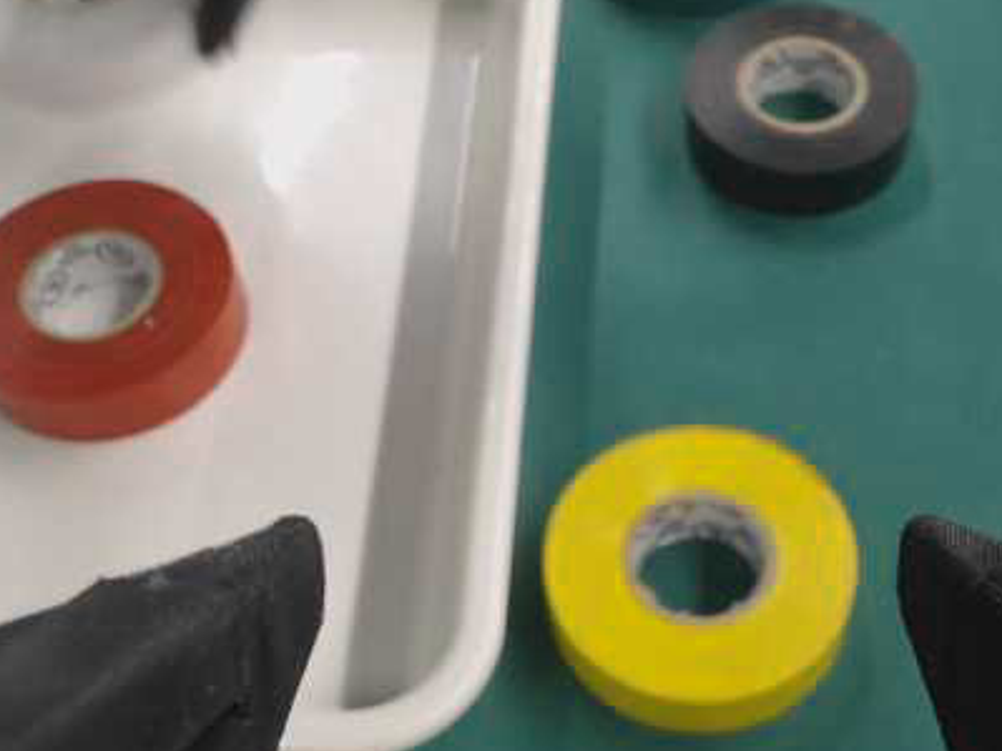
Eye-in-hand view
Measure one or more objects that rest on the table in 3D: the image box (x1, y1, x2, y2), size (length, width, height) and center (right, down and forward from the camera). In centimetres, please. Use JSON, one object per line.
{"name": "yellow tape roll", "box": [542, 427, 859, 733], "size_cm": [7.5, 7.2, 1.8], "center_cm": [4.7, 5.0, 38.3]}
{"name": "black tape roll", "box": [686, 5, 917, 213], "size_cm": [6.6, 6.4, 1.8], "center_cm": [8.7, -7.6, 47.0]}

